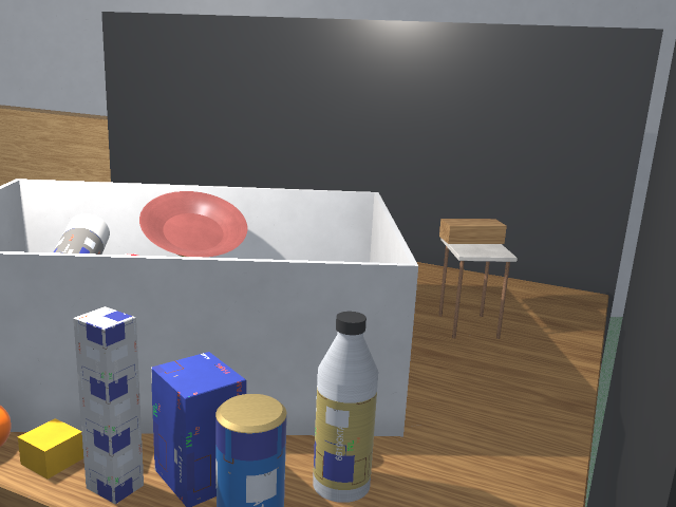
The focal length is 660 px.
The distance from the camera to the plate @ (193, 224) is 102 cm.
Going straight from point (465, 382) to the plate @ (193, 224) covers 47 cm.
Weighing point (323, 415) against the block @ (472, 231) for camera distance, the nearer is point (323, 415).
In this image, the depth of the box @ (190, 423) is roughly 63 cm.
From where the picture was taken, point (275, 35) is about 148 cm away.
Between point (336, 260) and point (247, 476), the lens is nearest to point (247, 476).
